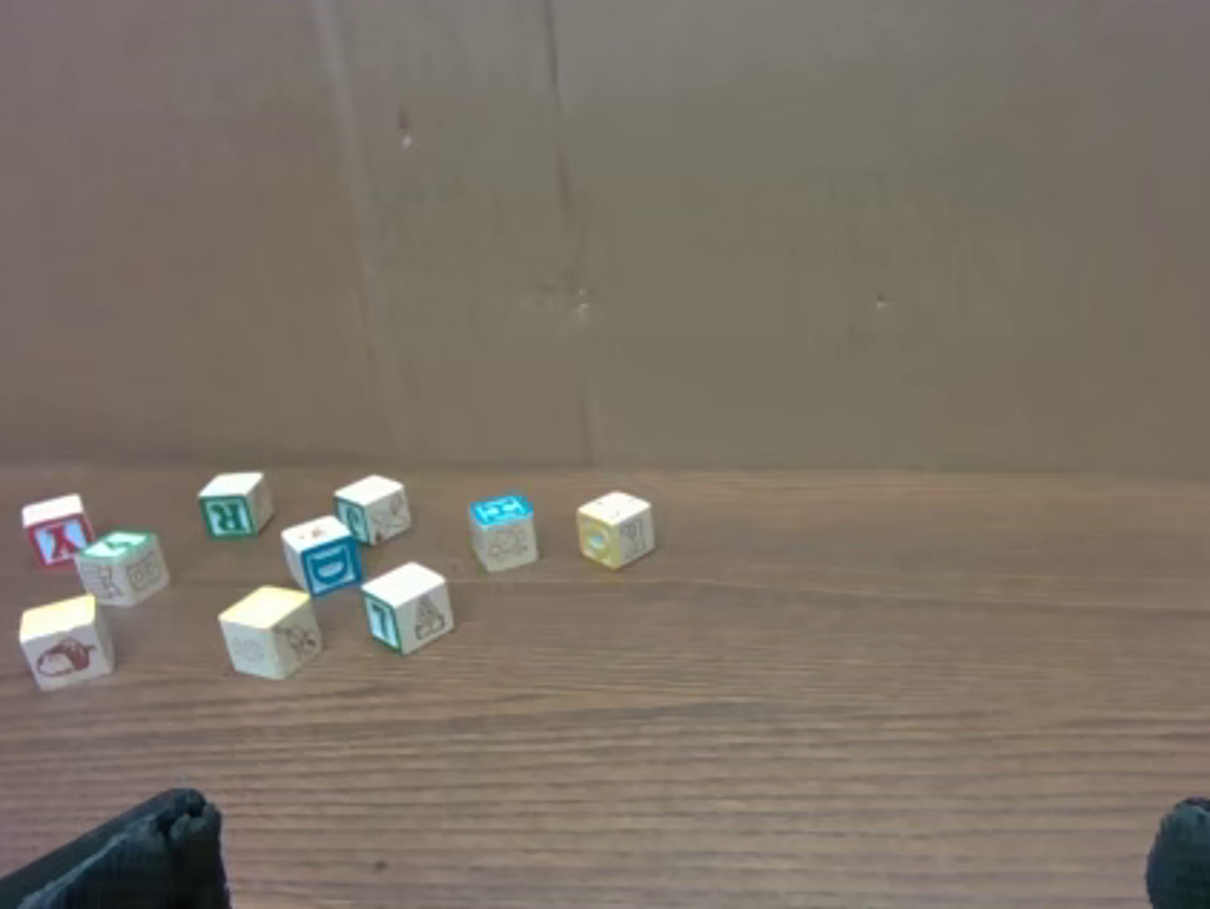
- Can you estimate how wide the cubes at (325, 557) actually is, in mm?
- Approximately 38 millimeters.
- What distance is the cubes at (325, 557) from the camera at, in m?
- Looks like 0.506 meters.
